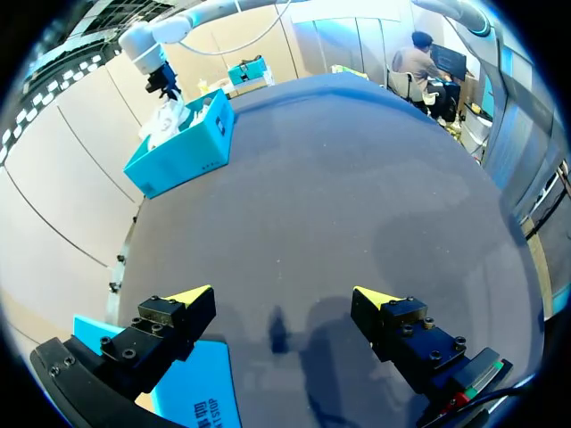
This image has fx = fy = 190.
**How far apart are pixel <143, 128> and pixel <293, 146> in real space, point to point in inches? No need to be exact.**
90

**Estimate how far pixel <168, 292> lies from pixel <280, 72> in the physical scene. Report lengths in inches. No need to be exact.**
96

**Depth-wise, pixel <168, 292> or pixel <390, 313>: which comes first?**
pixel <390, 313>

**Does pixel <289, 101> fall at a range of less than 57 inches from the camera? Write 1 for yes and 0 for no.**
1

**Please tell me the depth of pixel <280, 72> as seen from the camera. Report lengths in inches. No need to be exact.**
71

